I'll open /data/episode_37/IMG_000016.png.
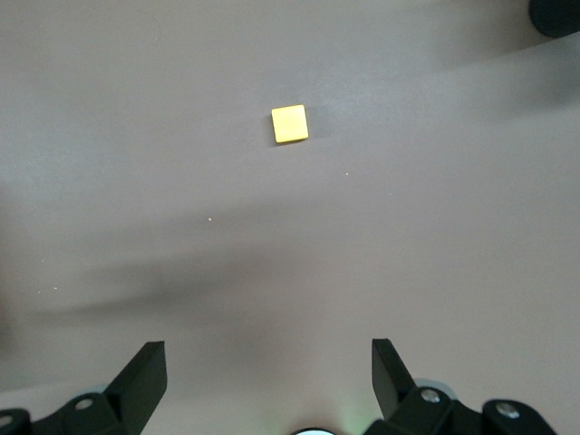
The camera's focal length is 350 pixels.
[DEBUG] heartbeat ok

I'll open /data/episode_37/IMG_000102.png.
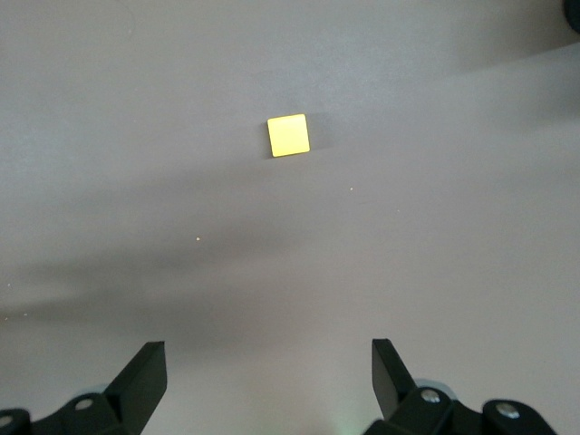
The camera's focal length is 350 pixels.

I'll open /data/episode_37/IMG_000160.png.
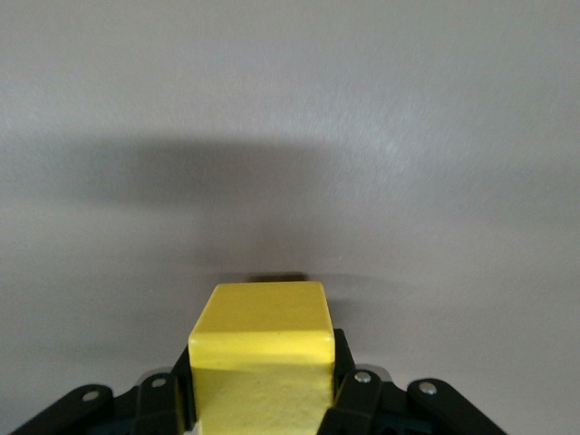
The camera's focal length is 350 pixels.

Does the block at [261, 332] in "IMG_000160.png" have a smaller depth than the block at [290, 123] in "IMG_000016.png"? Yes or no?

Yes

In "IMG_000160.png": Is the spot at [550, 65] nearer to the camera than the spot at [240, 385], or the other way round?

spot at [240, 385]

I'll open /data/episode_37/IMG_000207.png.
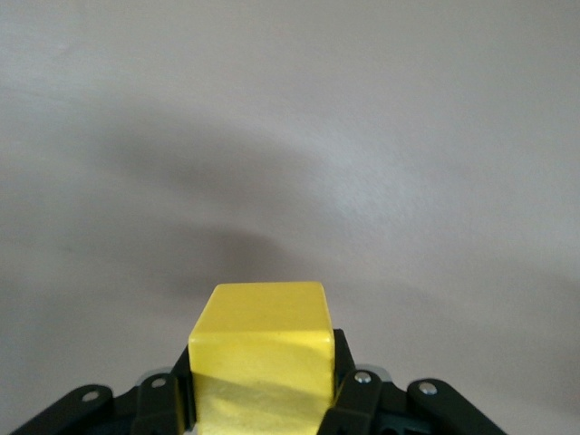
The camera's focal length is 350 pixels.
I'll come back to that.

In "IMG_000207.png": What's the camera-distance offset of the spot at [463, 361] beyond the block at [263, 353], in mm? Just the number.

152

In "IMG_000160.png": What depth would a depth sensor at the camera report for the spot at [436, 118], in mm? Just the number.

165

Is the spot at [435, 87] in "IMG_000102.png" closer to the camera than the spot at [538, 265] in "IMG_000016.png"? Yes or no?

Yes

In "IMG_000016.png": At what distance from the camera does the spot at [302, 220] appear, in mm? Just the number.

606

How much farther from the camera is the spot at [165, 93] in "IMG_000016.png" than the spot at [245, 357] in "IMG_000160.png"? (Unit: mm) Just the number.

449

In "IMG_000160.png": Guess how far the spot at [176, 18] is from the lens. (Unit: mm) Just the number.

154

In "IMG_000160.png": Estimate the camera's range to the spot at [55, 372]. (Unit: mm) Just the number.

180

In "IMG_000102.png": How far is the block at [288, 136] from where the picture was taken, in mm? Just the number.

461

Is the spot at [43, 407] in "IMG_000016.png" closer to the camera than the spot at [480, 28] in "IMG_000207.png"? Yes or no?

No

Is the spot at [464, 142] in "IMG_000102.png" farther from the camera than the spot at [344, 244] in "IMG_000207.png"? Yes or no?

Yes

